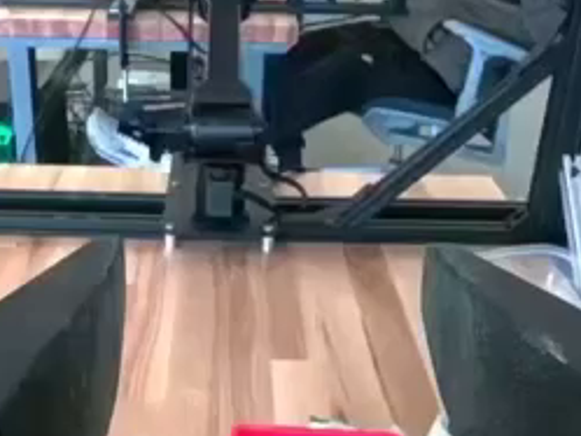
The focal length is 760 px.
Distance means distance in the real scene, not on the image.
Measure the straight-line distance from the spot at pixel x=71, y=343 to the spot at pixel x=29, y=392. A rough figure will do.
1 centimeter

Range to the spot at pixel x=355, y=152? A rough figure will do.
247 centimeters

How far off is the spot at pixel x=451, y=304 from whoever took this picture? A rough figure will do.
10 centimeters

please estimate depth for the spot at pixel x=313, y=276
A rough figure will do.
76 centimeters

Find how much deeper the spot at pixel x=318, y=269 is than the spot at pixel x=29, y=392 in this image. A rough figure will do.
71 centimeters

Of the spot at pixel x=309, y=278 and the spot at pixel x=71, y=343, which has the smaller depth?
The spot at pixel x=71, y=343

